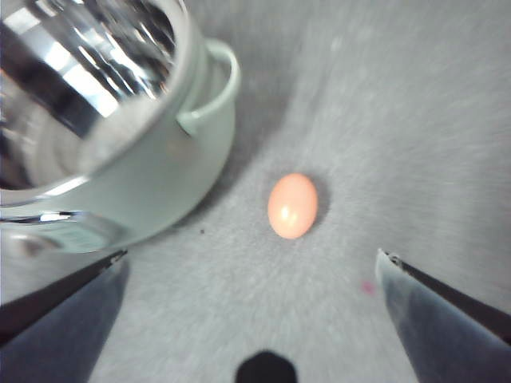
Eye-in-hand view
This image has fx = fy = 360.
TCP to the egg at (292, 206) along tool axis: 16.1 cm
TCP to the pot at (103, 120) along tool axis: 28.6 cm
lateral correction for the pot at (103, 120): left 17.4 cm
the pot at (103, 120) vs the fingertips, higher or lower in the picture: higher
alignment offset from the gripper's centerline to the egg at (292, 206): right 2.6 cm and down 4.9 cm
